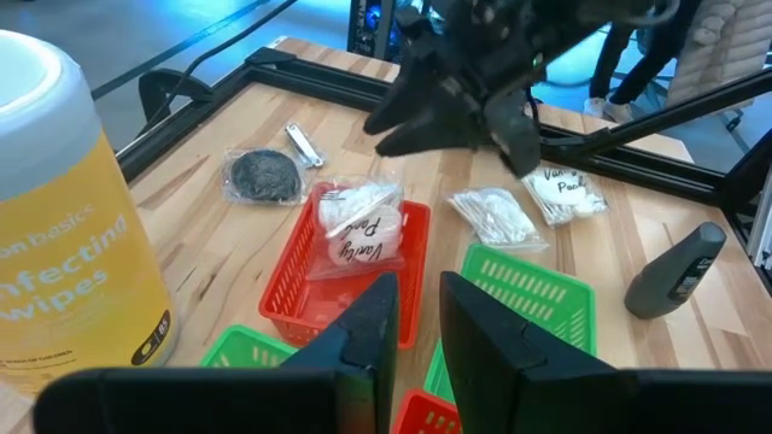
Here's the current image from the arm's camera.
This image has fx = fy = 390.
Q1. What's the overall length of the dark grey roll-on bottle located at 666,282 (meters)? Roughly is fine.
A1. 0.11

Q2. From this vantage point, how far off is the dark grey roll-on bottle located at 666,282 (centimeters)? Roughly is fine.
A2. 35

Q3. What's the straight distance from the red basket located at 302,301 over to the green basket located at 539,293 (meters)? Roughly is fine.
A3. 0.21

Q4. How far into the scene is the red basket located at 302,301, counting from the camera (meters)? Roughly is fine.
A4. 0.35

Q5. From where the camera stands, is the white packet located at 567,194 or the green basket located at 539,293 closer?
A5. green basket

